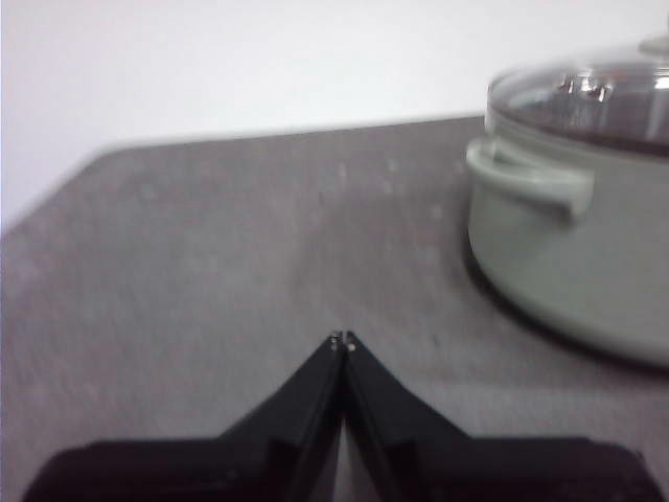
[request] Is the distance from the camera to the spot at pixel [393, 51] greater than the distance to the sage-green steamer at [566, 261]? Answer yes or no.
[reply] Yes.
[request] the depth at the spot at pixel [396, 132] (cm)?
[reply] Approximately 71.0 centimeters.
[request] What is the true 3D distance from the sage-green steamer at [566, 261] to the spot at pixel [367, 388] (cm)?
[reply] ~20.2 centimeters
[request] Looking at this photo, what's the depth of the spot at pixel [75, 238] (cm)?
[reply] About 47.7 centimeters.
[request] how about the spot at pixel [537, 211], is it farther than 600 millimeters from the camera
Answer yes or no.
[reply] No.
